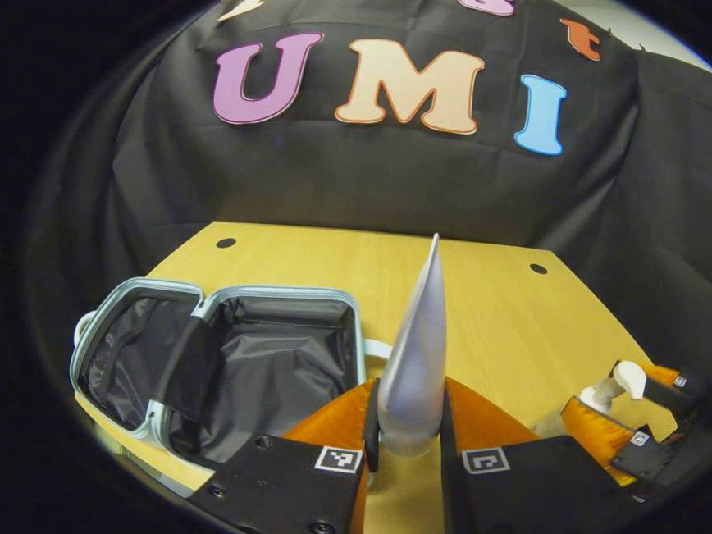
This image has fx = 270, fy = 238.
the open suitcase at (x=218, y=367) range from camera: 31 centimeters
depth of pixel (x=495, y=173): 57 centimeters
pixel (x=447, y=86) depth value: 45 centimeters
3D dist pixel (x=632, y=213) to the open suitcase at (x=218, y=367): 110 centimeters
pixel (x=273, y=153) camera depth: 59 centimeters
Euclidean distance pixel (x=495, y=173) to pixel (x=488, y=139): 11 centimeters
which farther pixel (x=488, y=139) or pixel (x=267, y=440): pixel (x=488, y=139)
pixel (x=289, y=439) camera distance: 7 centimeters
